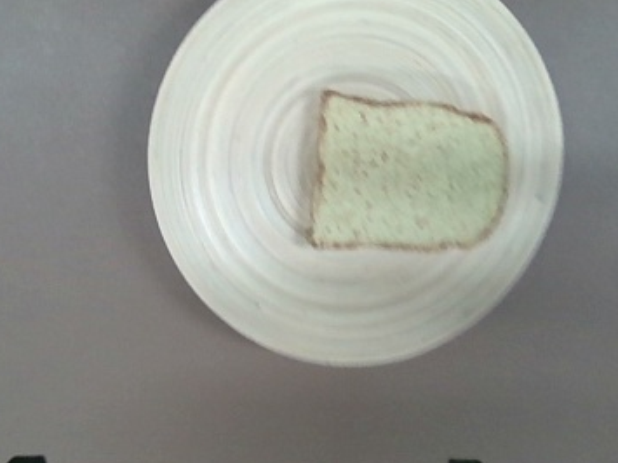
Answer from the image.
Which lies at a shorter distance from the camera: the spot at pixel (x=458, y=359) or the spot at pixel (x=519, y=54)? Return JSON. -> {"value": "spot at pixel (x=519, y=54)"}
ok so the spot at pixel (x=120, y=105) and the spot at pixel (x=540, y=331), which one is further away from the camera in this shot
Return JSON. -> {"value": "spot at pixel (x=540, y=331)"}
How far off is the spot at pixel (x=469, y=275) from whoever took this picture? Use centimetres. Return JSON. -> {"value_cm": 52}
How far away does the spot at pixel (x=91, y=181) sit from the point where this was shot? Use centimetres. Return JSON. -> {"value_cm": 51}
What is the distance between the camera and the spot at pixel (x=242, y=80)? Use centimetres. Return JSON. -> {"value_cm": 49}
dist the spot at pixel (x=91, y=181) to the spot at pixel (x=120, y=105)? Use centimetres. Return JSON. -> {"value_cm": 6}
